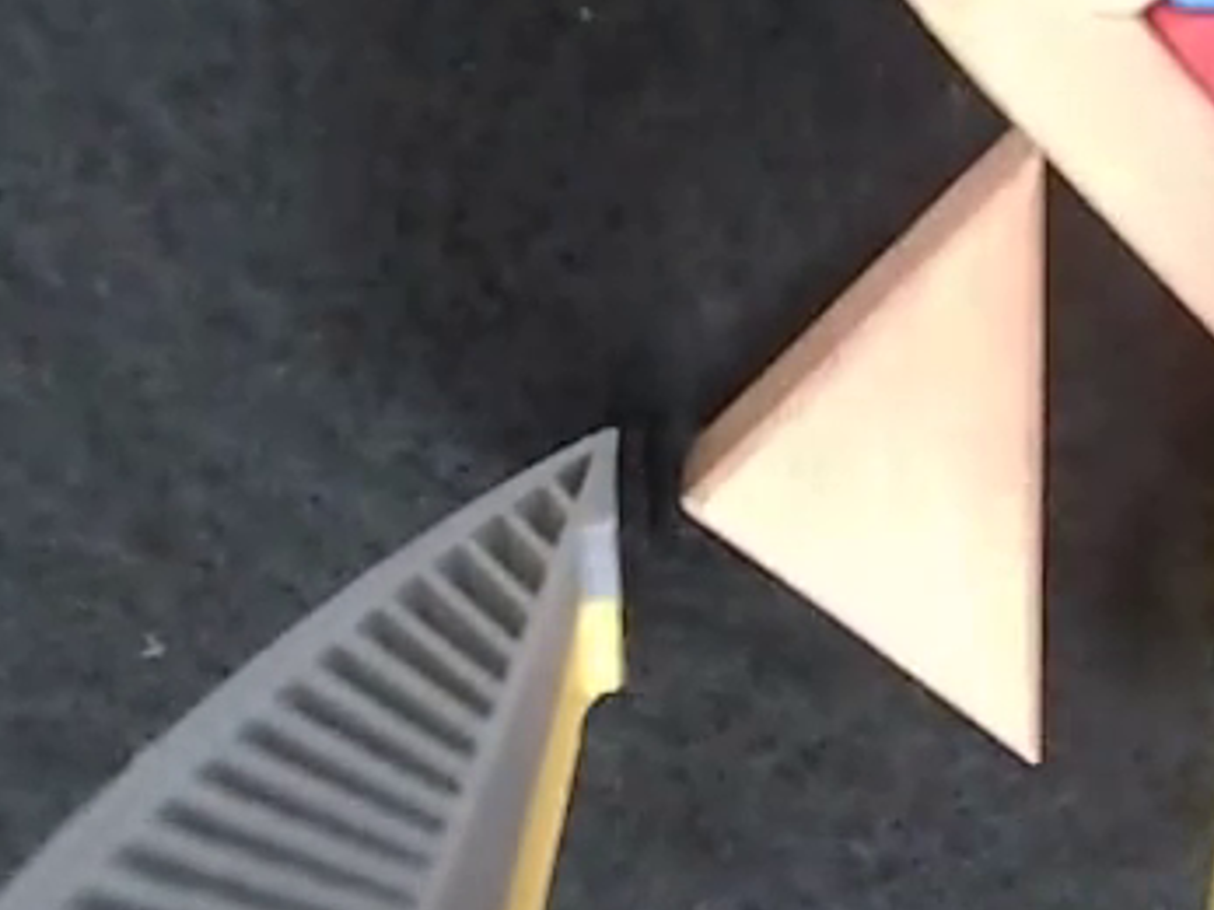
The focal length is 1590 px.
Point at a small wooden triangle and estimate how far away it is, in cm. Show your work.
Pixel: (914, 474)
Edge pixels: (694, 446), (1040, 446)
Apparent size = 1040 - 694 = 346 px
True size ≈ 2.4 cm
Distance from the camera = focal length * true size / apparent size = 1590 * 2.4 / 346 = 11.0 cm
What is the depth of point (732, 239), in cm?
10.6
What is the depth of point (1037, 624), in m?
0.12
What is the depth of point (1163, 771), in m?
0.12
